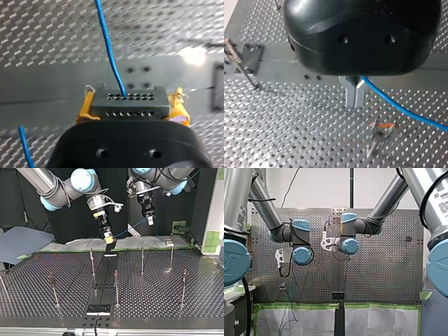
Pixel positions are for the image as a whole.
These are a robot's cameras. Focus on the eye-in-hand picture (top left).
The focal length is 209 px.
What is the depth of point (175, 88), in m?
0.403
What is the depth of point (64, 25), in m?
0.367
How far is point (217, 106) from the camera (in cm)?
41.2
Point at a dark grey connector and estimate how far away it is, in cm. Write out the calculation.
Location: (129, 107)
Edge pixels: (92, 102), (170, 105)
Span in the image = √((170 − 92)² + (105 − 102)²) = 78 px
Real span ≈ 4.3 cm
Distance from the camera = focal length × real span / span in the image = 209 × 4.3 / 78 = 11.5 cm
